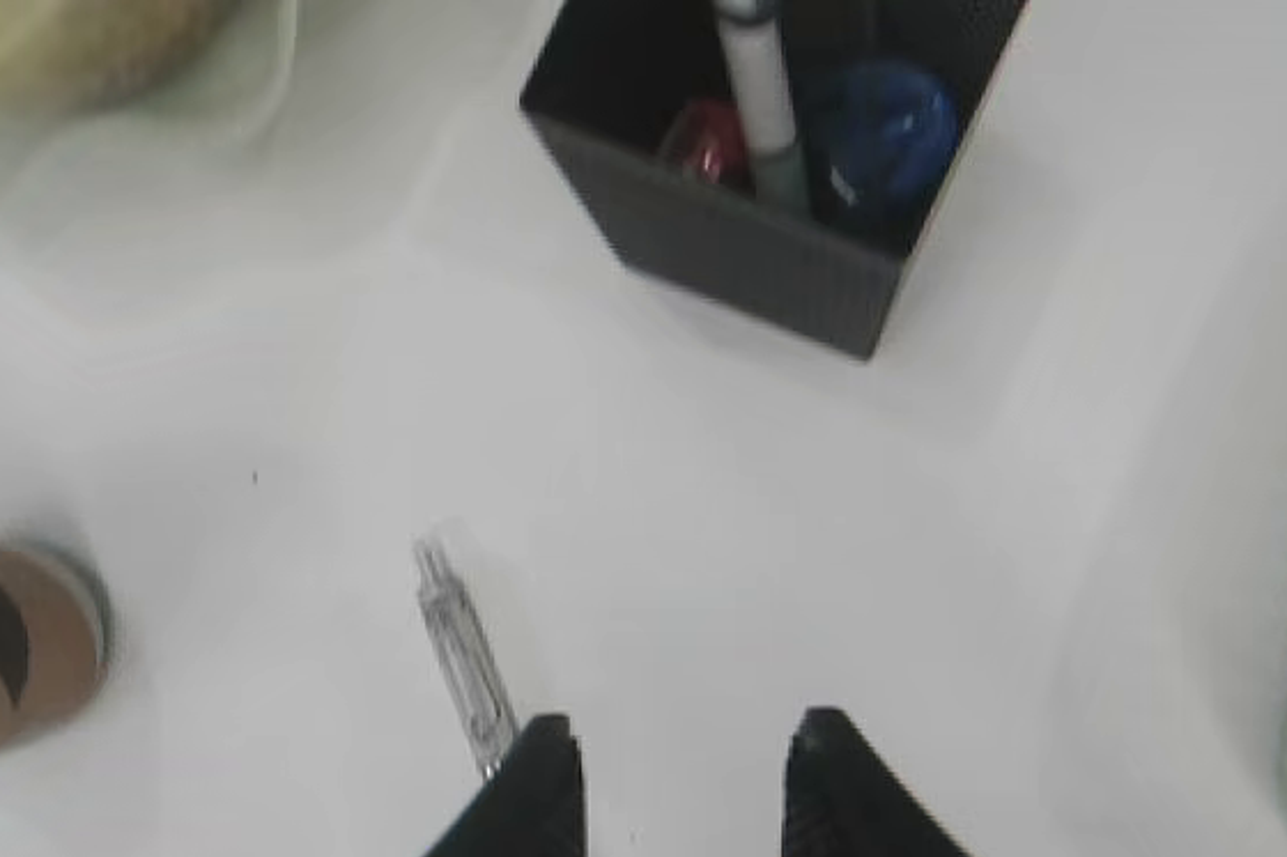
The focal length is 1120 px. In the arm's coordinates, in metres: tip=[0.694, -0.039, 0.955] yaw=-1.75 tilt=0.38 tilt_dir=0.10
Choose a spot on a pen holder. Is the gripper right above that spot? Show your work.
Pen holder: pixel (623, 63)
Going straight down, the gripper lands at: (736, 566)
Gap right in the image ≈ -0.019 m
Gap up in the image ≈ 0.107 m
Image right, in the arm's axes = (cos(yaw), sin(yaw)) = (cos(-1.75), sin(-1.75)) = (-0.178, -0.984)
Image up, in the arm's axes = (-sin(yaw), cos(yaw)) = (0.984, -0.178)
Move = gap right · image right + gap up · image up = -0.019 · (-0.178, -0.984) + 0.107 · (0.984, -0.178) = (0.109, 0.000) m
Goal = tip + move = (0.694, -0.039) + (0.109, 0.000) = (0.803, -0.039) m
Length of the move = √(0.109² + 0.000²) = 0.109 m
Lined up (within 0.02 m)? 0.109 ≥ 0.02, so no
